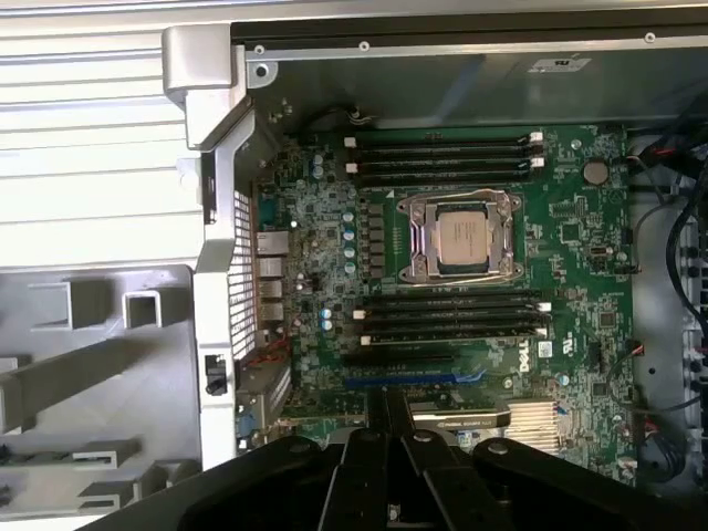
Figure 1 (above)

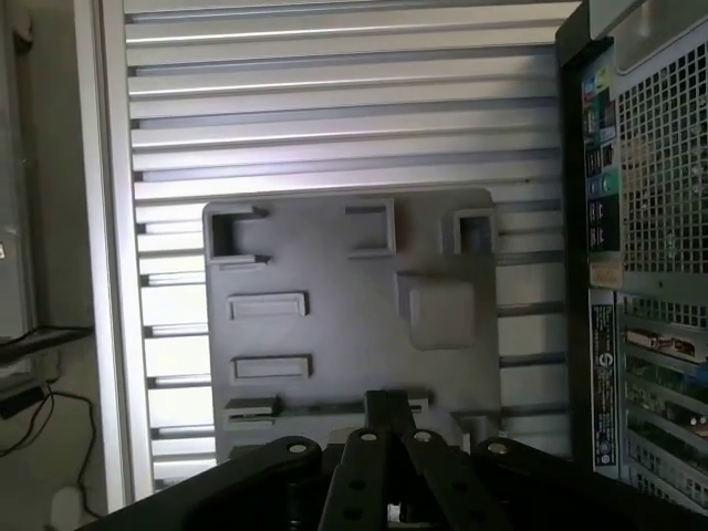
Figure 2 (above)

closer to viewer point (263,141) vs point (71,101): point (263,141)
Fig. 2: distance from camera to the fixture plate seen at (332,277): 32.4 centimetres
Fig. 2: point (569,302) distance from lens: 32.3 centimetres
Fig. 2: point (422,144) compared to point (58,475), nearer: point (422,144)
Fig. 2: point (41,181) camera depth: 115.5 centimetres
